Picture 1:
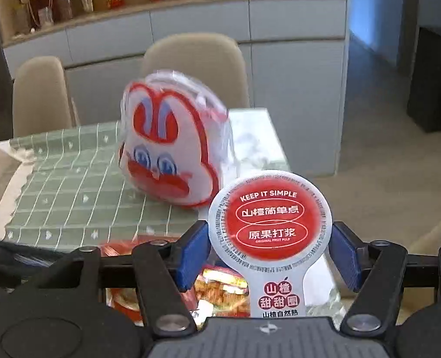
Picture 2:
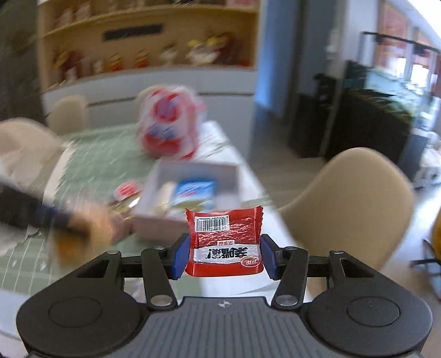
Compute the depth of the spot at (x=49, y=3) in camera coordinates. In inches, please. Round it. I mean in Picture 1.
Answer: 52
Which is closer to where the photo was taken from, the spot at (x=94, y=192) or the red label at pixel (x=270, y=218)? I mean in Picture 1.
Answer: red label at pixel (x=270, y=218)
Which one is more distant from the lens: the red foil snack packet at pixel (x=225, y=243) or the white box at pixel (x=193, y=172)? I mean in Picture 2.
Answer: white box
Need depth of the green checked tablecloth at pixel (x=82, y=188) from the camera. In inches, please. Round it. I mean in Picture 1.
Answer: 24
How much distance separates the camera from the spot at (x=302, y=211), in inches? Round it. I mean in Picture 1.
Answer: 6
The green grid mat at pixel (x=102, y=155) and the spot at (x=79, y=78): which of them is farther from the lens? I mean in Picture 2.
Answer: spot at (x=79, y=78)
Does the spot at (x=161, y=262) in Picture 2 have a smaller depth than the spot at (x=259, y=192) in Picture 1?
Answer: Yes.
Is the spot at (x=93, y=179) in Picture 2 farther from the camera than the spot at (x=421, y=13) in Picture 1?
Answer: No.
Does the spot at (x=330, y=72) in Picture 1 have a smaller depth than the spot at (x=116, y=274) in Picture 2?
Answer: No.
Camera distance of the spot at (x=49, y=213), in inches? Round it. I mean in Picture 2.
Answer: 5
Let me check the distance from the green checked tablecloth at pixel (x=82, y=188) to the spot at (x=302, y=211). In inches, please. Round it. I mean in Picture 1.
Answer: 22
